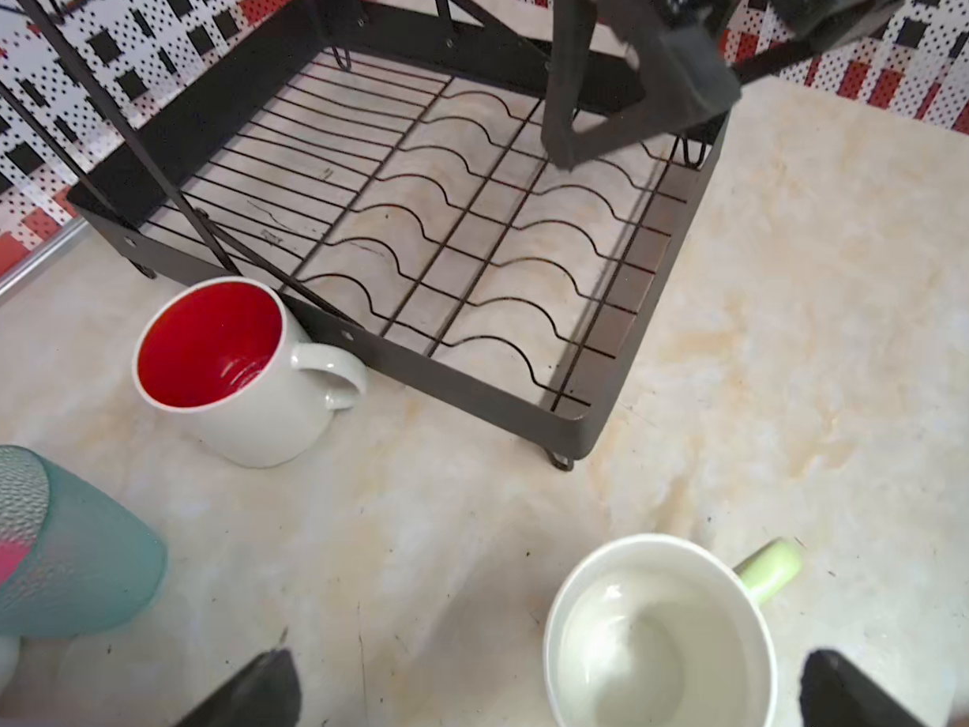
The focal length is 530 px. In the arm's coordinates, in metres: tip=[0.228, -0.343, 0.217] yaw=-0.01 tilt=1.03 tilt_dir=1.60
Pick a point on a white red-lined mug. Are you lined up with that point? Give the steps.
White red-lined mug: at (227, 366)
Going straight down, the gripper lands at: (563, 706)
Offset right in the image ~ -0.216 m
Offset up in the image ~ 0.182 m
Image right, in the arm's axes = (cos(yaw), sin(yaw)) = (cos(-0.01), sin(-0.01)) = (1.000, -0.010)
Image up, in the arm's axes = (-sin(yaw), cos(yaw)) = (0.010, 1.000)
Move = offset right * image right + offset up * image up = -0.216 * (1.000, -0.010) + 0.182 * (0.010, 1.000) = (-0.214, 0.184) m
Target = tip + move = (0.228, -0.343) + (-0.214, 0.184) = (0.014, -0.159) m
Length of the move = sqrt((-0.214)**2 + 0.184**2) = 0.282 m
Lined up (within 0.02 m)? 0.282 >= 0.02, so no
